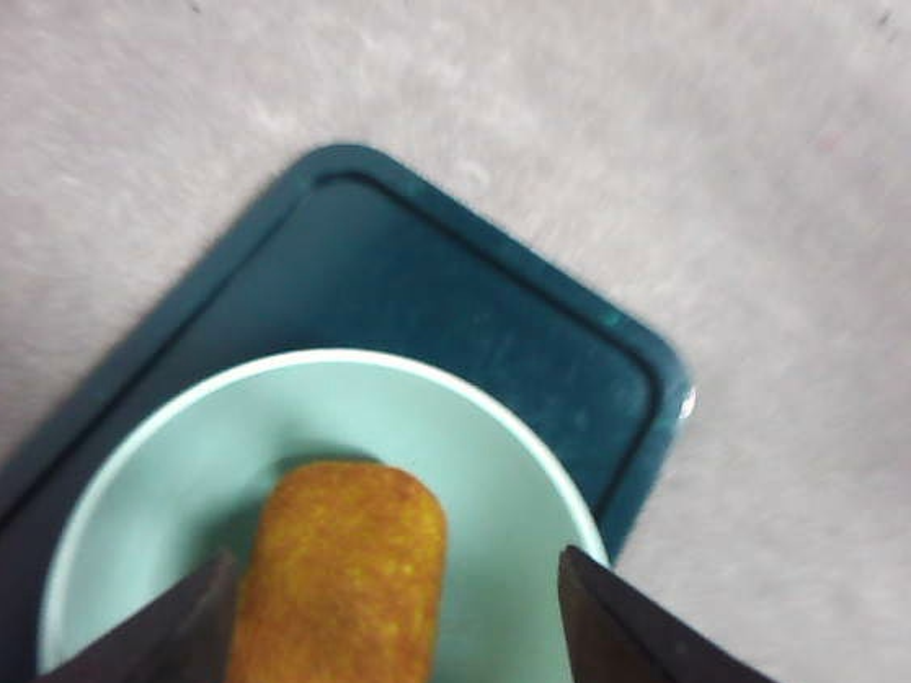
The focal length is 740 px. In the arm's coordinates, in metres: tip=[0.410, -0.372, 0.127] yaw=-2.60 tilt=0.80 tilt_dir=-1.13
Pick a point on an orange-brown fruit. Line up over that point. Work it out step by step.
Orange-brown fruit: pixel (337, 605)
Where the gripper would land: (382, 617)
Gap right in the picture ≈ -0.011 m
Gap up in the picture ≈ 0.002 m
Picture right, in the arm's axes = (cos(yaw), sin(yaw)) = (cos(-2.60), sin(-2.60)) = (-0.857, -0.516)
Picture up, in the arm's axes = (-sin(yaw), cos(yaw)) = (0.516, -0.857)
Move = gap right × picture right + gap up × picture up = -0.011 × (-0.857, -0.516) + 0.002 × (0.516, -0.857) = (0.010, 0.004) m
New position = tip + move = (0.410, -0.372) + (0.010, 0.004) = (0.420, -0.368) m
Length of the move = √(0.010² + 0.004²) = 0.011 m
Lined up before the move (within 0.02 m)? 0.011 < 0.02, so yes
